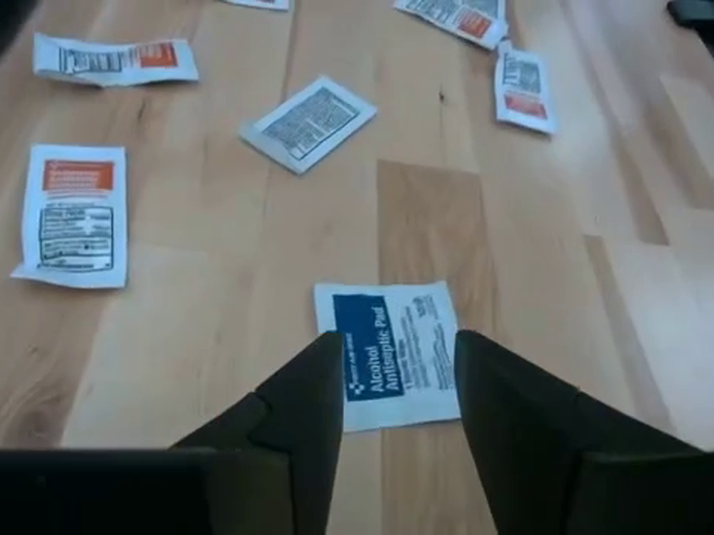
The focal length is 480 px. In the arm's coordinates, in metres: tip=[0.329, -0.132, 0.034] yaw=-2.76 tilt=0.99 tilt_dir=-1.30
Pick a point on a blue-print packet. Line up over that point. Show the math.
Blue-print packet: pixel (393, 355)
Spot straight below the gripper: (369, 420)
Gap right in the image ≈ 0.009 m
Gap up in the image ≈ 0.021 m
Image right, in the arm's axes = (cos(yaw), sin(yaw)) = (cos(-2.76), sin(-2.76)) = (-0.928, -0.372)
Image up, in the arm's axes = (-sin(yaw), cos(yaw)) = (0.372, -0.928)
Move = gap right × image right + gap up × image up = 0.009 × (-0.928, -0.372) + 0.021 × (0.372, -0.928) = (-0.001, -0.023) m
Goal = tip + move = (0.329, -0.132) + (-0.001, -0.023) = (0.328, -0.155) m
Distance to move = √((-0.001)² + (-0.023)²) = 0.023 m
Lined up before the move (within 0.02 m)? 0.023 ≥ 0.02, so no
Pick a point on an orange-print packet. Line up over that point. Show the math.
Orange-print packet: pixel (73, 214)
Spot straight below the gripper: (369, 420)
Gap right in the image ≈ -0.102 m
Gap up in the image ≈ 0.061 m
Image right, in the arm's axes = (cos(yaw), sin(yaw)) = (cos(-2.76), sin(-2.76)) = (-0.928, -0.372)
Image up, in the arm's axes = (-sin(yaw), cos(yaw)) = (0.372, -0.928)
Move = gap right × image right + gap up × image up = -0.102 × (-0.928, -0.372) + 0.061 × (0.372, -0.928) = (0.117, -0.019) m
Goal = tip + move = (0.329, -0.132) + (0.117, -0.019) = (0.446, -0.151) m
Distance to move = √(0.117² + (-0.019)²) = 0.119 m
Lined up before the move (within 0.02 m)? 0.119 ≥ 0.02, so no
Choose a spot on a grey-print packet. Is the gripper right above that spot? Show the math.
Grey-print packet: pixel (310, 122)
Spot straight below the gripper: (369, 420)
Gap right in the image ≈ -0.025 m
Gap up in the image ≈ 0.125 m
Image right, in the arm's axes = (cos(yaw), sin(yaw)) = (cos(-2.76), sin(-2.76)) = (-0.928, -0.372)
Image up, in the arm's axes = (-sin(yaw), cos(yaw)) = (0.372, -0.928)
Move = gap right × image right + gap up × image up = -0.025 × (-0.928, -0.372) + 0.125 × (0.372, -0.928) = (0.070, -0.107) m
Goal = tip + move = (0.329, -0.132) + (0.070, -0.107) = (0.399, -0.239) m
Distance to move = √(0.070² + (-0.107)²) = 0.128 m
Lined up (within 0.02 m)? 0.128 ≥ 0.02, so no
